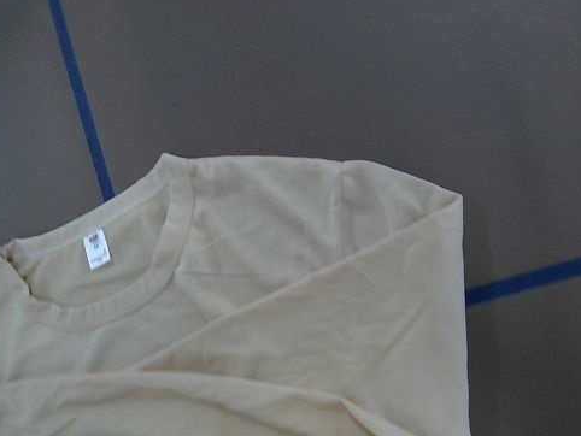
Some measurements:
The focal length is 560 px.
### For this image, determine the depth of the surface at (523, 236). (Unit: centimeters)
roughly 32.5 cm

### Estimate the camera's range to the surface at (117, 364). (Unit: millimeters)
roughly 406 mm

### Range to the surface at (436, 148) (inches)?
roughly 13.4 in

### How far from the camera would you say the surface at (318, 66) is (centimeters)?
roughly 36.8 cm

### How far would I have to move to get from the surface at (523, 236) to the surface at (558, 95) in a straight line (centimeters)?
roughly 8.3 cm

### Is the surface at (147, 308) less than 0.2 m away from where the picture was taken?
no

